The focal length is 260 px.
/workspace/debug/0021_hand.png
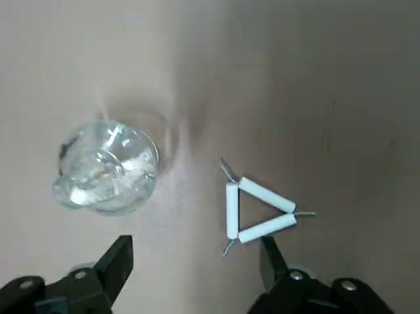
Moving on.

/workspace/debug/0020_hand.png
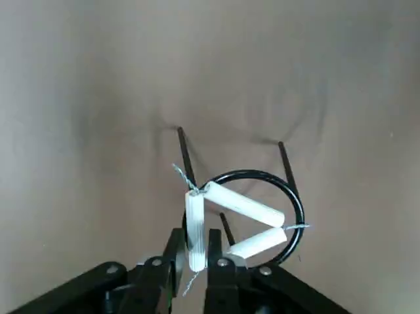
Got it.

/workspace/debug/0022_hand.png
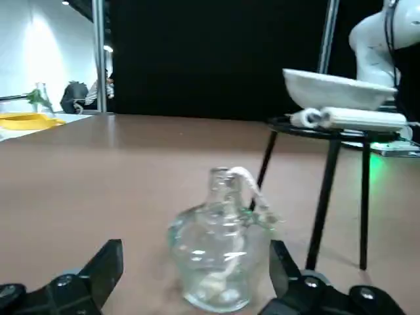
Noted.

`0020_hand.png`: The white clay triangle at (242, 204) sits 0.155 m from the camera.
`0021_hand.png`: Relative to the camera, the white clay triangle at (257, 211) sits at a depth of 0.244 m.
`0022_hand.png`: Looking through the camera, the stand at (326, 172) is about 0.155 m away.
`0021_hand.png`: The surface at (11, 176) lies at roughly 0.255 m from the camera.
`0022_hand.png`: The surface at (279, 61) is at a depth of 1.313 m.
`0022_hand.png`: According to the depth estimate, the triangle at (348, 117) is 0.134 m from the camera.
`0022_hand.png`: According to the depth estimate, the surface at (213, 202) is 0.177 m from the camera.
